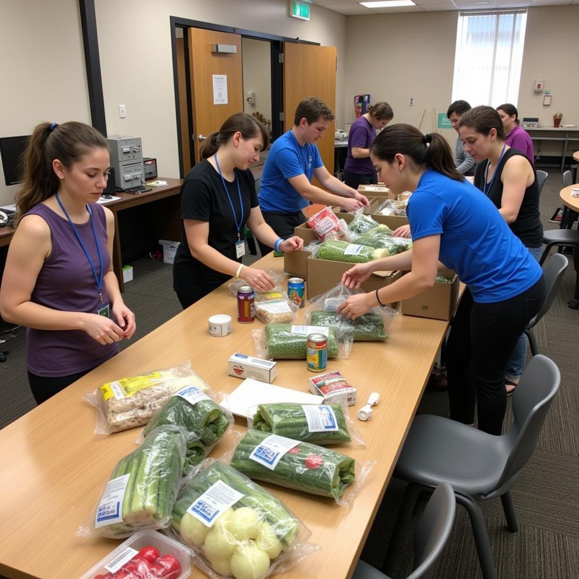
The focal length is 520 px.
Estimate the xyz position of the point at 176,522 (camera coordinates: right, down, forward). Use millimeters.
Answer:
(-214, 443, 997)

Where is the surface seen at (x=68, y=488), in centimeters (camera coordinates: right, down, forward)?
(-50, 45, 118)

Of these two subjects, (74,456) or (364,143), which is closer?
(74,456)

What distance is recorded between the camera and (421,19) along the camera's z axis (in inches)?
379

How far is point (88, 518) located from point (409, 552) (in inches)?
50.6

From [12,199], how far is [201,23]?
2.87 metres

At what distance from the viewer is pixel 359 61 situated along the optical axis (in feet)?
33.6

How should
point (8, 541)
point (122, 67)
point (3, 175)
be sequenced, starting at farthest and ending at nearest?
1. point (122, 67)
2. point (3, 175)
3. point (8, 541)

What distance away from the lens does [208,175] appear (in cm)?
212

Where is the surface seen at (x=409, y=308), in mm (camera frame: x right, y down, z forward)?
(473, 75, 2076)

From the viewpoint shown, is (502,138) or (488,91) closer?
(502,138)

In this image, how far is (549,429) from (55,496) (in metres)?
2.38

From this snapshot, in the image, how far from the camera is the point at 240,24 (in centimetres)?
629

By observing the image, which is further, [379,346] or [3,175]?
[3,175]

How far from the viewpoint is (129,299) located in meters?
4.31

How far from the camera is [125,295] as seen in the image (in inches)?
174

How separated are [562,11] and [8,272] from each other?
34.6 ft

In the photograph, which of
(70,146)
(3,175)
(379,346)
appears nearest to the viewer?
(70,146)

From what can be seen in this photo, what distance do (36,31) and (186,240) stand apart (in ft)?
9.14

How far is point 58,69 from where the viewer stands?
13.5 ft

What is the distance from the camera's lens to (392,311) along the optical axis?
1957 millimetres

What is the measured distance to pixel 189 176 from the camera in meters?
2.12

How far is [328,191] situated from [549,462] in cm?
206
